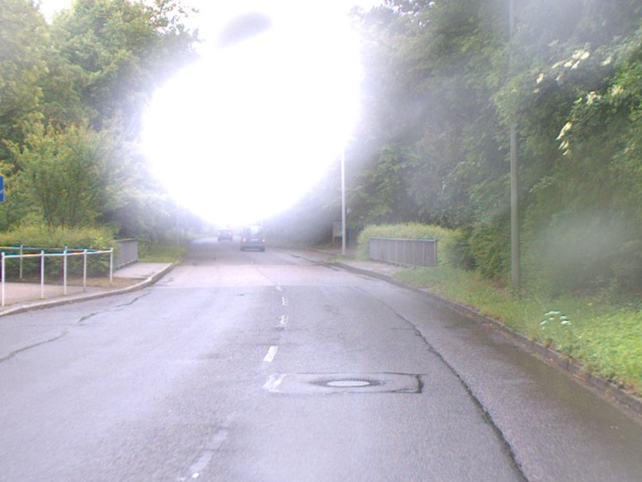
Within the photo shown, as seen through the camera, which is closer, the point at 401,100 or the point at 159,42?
the point at 401,100

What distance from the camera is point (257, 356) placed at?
15.6m

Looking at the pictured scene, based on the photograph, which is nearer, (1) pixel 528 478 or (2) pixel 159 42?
(1) pixel 528 478

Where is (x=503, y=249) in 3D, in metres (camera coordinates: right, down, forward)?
(4.13, 0.19, 27.93)

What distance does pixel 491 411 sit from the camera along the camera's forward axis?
1090 centimetres

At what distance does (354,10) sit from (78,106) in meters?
28.1

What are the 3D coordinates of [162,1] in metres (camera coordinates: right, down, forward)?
(-9.27, -13.46, 74.55)

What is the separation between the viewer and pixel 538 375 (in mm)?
13572

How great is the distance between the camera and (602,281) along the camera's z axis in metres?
20.1

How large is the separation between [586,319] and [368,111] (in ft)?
58.3

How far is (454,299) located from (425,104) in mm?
10047

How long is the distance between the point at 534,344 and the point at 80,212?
2279 cm

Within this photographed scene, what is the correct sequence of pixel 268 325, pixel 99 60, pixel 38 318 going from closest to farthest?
pixel 268 325, pixel 38 318, pixel 99 60

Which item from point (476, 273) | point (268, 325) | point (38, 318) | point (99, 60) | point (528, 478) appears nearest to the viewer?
point (528, 478)

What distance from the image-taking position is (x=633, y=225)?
1984 cm

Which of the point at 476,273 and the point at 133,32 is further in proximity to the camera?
the point at 133,32

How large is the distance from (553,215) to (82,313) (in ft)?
31.2

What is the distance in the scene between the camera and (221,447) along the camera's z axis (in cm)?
895

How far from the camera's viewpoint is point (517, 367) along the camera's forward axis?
568 inches

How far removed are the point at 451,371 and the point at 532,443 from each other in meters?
4.74

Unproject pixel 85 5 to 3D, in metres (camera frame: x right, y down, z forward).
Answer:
(-12.39, -11.85, 67.31)

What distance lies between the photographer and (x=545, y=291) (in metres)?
22.6

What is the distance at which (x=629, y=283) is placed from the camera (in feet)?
72.6
